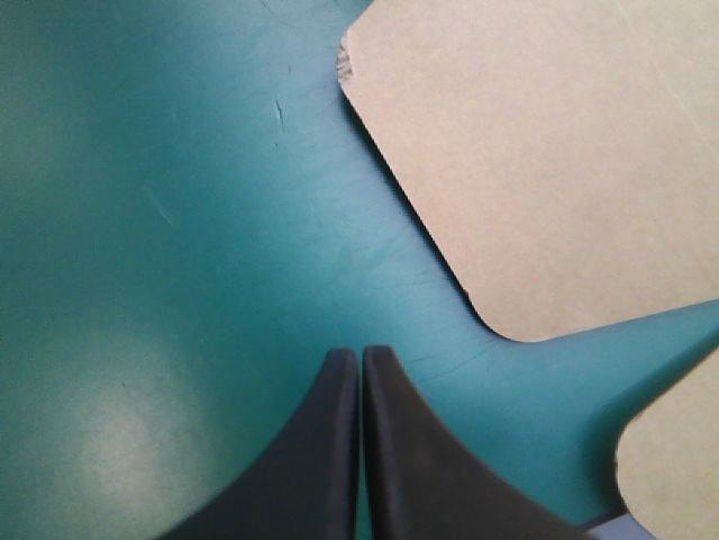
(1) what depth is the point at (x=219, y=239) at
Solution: approx. 0.182 metres
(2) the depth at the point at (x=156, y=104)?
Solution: approx. 0.190 metres
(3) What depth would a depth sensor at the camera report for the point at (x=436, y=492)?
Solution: approx. 0.067 metres
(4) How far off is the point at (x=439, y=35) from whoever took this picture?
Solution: approx. 0.192 metres
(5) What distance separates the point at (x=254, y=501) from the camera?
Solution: approx. 0.066 metres
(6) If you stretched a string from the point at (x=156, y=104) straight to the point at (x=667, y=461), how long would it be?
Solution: approx. 0.197 metres
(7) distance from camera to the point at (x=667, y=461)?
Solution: approx. 0.166 metres
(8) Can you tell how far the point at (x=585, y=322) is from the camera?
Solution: approx. 0.174 metres
